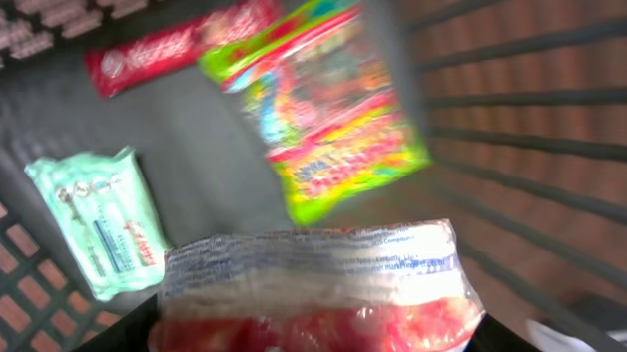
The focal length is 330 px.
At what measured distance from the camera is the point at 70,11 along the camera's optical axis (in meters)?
0.203

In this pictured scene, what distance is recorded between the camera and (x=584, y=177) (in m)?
0.205

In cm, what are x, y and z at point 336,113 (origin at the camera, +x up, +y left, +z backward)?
(5.5, -2.0, -28.3)

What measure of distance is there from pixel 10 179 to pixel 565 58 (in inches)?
15.73

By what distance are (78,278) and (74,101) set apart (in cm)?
15.0

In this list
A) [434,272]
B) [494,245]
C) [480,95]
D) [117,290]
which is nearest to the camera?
[434,272]

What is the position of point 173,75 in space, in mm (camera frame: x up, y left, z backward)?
(84, 117, -268)

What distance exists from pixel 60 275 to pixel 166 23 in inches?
8.82

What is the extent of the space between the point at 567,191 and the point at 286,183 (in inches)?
8.21

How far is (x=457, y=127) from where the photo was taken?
288 millimetres

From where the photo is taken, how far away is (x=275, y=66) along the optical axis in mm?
260

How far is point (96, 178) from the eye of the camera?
250 millimetres

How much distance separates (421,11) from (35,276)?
36.8cm

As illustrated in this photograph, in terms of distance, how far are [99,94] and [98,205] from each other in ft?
0.294

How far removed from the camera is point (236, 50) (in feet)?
0.819

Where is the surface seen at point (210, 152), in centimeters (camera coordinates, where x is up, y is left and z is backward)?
(2.1, 9.3, -29.0)

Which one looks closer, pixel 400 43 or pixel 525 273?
pixel 400 43

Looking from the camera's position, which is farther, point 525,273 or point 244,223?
point 525,273

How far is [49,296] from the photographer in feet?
0.814

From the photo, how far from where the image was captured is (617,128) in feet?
0.593

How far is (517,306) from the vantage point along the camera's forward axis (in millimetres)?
496

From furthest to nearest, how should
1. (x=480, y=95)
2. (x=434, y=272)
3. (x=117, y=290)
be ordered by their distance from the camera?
(x=117, y=290), (x=480, y=95), (x=434, y=272)

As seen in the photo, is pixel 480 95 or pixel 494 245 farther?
pixel 494 245
